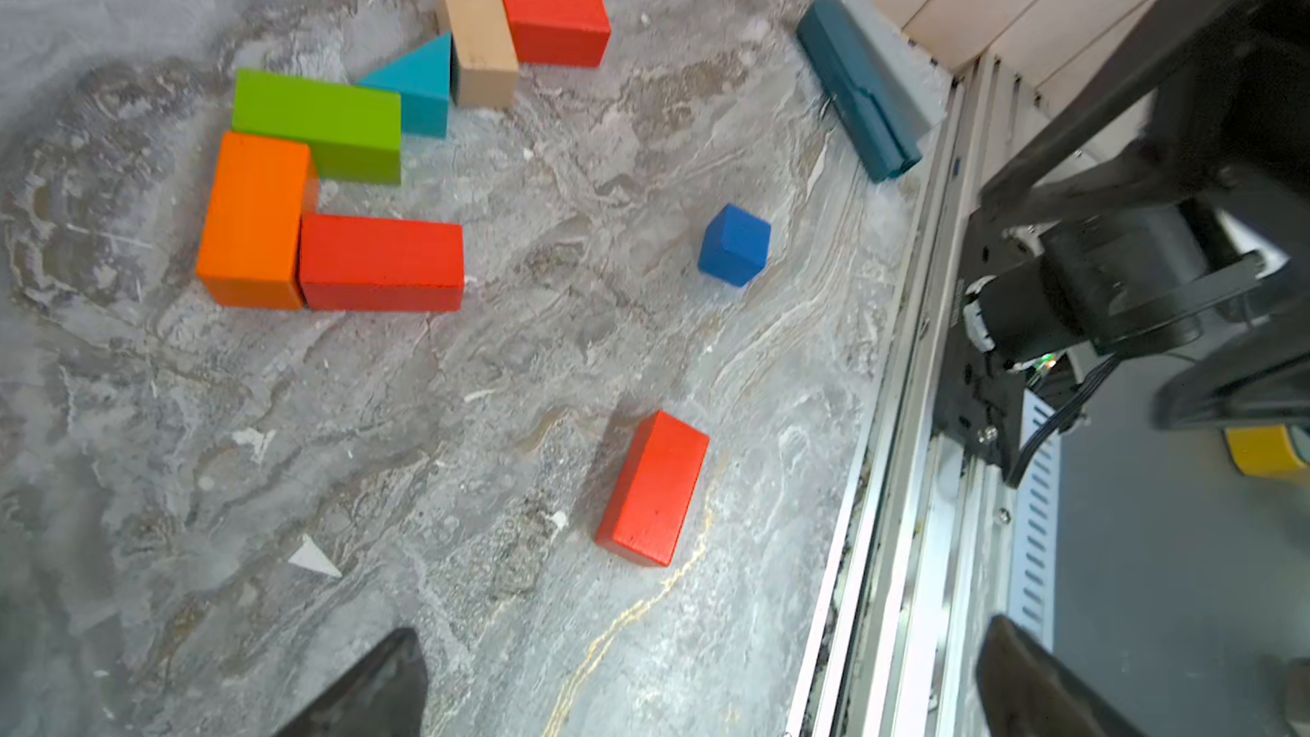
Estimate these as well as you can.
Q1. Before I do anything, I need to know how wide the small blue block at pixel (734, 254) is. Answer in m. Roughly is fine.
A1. Best guess: 0.04 meters.

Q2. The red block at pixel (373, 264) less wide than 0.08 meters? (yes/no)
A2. yes

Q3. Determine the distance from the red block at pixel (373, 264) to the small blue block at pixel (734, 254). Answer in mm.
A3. ~175 millimeters

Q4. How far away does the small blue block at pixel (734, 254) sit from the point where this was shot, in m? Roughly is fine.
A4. Maybe 0.31 meters.

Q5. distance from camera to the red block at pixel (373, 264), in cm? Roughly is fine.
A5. It's about 23 centimeters away.

